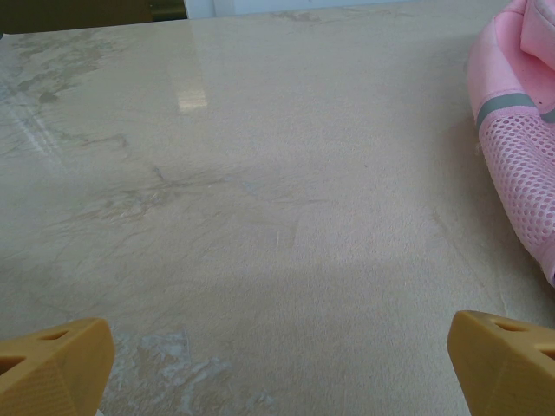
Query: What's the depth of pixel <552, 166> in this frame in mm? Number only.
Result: 157
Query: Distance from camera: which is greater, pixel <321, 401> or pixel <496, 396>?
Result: pixel <321, 401>
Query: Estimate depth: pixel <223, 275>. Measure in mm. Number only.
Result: 176
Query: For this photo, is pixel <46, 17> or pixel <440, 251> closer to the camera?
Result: pixel <440, 251>
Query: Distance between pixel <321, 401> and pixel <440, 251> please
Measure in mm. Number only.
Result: 98
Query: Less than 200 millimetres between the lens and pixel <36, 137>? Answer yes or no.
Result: no
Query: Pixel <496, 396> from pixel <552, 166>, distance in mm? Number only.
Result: 130
